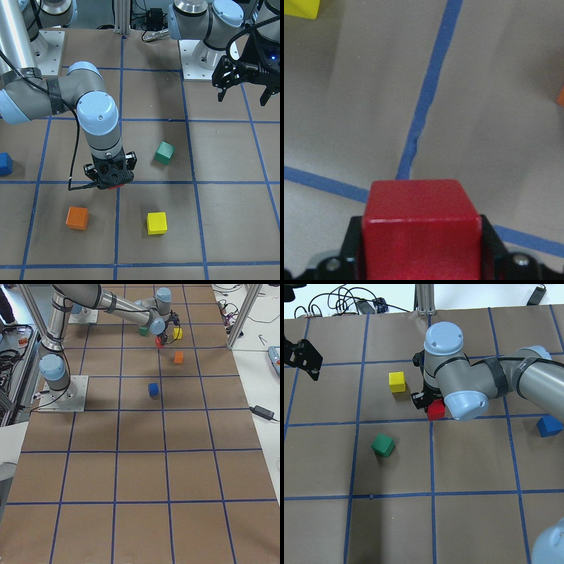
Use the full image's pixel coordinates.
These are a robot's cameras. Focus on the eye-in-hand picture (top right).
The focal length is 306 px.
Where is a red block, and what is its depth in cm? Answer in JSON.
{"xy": [421, 220], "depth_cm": 12.7}
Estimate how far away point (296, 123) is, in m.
0.216
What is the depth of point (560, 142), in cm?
20.5
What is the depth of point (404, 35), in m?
0.205
